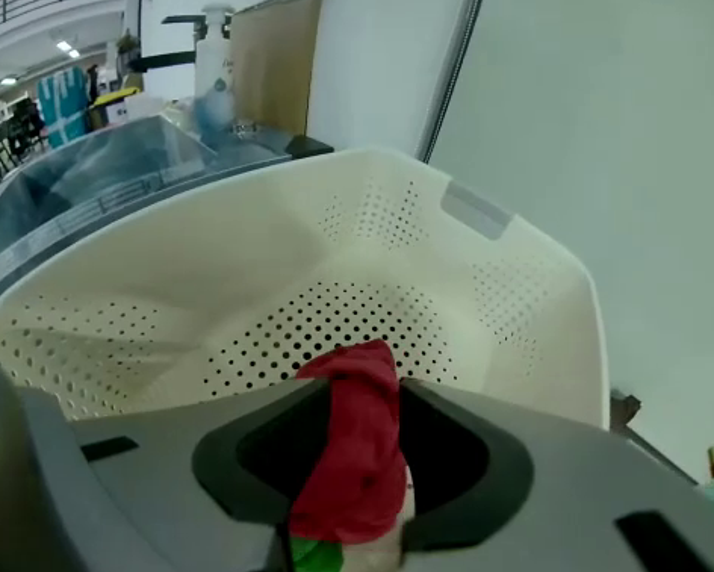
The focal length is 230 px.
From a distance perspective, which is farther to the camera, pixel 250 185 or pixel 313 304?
pixel 313 304

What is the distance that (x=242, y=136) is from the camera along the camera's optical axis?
9.33 inches

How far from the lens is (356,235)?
0.949ft

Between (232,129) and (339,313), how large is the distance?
28.3cm

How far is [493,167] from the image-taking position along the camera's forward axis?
328mm

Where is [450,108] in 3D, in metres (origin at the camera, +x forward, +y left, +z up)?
(0.314, -0.164, 0.314)

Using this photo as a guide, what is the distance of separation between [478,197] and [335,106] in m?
0.216

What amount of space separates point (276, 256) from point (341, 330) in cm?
10.0

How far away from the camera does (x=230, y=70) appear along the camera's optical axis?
0.653 ft

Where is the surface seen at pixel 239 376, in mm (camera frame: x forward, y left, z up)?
(194, 108, -84)

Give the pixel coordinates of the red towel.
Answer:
(359, 448)

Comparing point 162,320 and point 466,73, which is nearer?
point 162,320

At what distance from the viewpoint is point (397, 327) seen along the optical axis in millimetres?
252

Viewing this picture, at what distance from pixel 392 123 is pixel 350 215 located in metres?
0.171

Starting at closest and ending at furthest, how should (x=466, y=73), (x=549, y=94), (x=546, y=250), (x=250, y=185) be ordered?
1. (x=250, y=185)
2. (x=546, y=250)
3. (x=549, y=94)
4. (x=466, y=73)

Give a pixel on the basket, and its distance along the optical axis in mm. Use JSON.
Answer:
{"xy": [489, 282], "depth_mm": 225}

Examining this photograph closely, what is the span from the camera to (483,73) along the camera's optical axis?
24.5 cm

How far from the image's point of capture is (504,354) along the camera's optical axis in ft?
0.712

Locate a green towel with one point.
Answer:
[313,557]

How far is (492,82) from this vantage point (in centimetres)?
24.6
